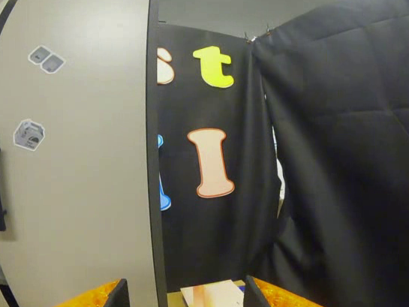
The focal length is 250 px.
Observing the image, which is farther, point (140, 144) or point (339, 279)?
point (339, 279)

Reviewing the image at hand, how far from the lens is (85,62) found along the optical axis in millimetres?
293

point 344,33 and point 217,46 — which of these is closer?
point 344,33

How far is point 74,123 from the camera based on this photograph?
290 mm

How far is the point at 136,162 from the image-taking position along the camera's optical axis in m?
0.319

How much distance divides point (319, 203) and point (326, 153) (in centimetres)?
21.3

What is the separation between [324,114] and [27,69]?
87.0 cm

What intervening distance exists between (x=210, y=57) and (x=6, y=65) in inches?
37.67

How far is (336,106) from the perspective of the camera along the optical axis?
0.742 m

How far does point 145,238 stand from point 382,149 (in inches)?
27.69

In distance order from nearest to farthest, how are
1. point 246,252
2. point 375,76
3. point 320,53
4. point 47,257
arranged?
point 47,257 → point 375,76 → point 320,53 → point 246,252

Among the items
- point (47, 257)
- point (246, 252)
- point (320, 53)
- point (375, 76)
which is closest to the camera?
point (47, 257)

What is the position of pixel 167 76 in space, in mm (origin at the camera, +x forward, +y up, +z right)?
(952, 371, -147)

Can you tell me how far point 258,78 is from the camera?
113.2 cm

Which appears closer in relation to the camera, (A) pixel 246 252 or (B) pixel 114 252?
(B) pixel 114 252

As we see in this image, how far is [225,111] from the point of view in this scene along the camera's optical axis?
3.417ft

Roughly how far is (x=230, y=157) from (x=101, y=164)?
2.452 feet

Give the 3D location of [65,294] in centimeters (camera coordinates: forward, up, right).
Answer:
(27.1, -25.0, -22.0)

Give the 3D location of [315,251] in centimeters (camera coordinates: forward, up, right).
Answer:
(80.0, -42.2, 44.9)

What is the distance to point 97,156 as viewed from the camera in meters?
0.301

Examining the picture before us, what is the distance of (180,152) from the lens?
0.915 metres

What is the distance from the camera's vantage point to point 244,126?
1069mm

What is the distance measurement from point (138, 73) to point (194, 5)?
121.8 centimetres
